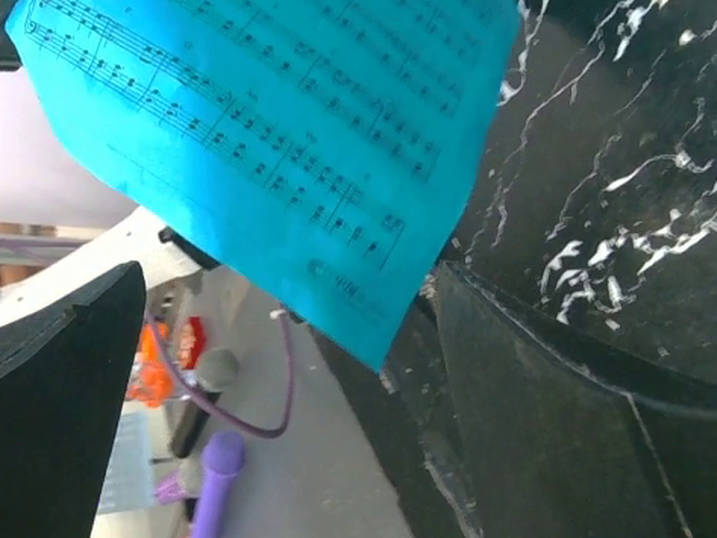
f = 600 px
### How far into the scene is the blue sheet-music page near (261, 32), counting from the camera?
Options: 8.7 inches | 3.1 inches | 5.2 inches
8.7 inches

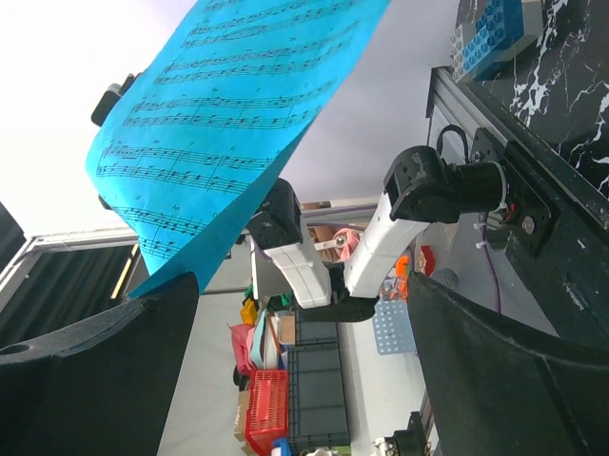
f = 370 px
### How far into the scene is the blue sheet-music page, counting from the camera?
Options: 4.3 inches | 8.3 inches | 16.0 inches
8.3 inches

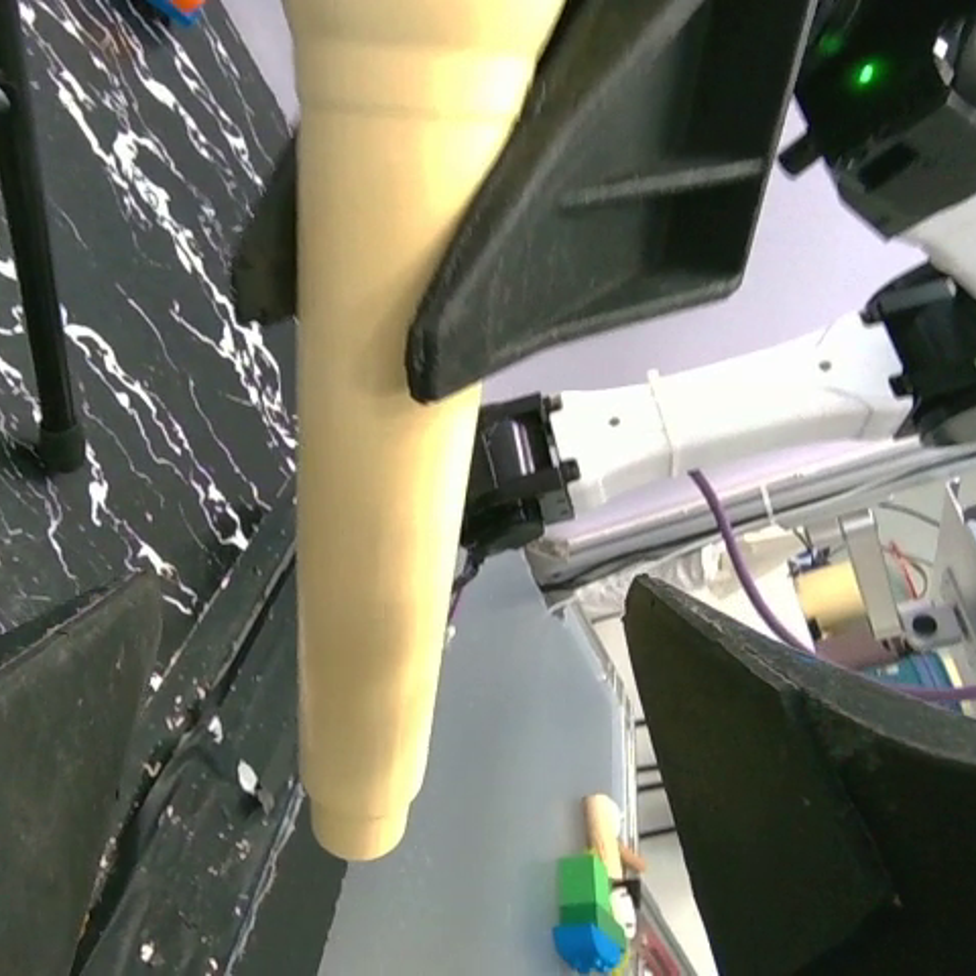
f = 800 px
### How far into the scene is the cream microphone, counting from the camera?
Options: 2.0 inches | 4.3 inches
4.3 inches

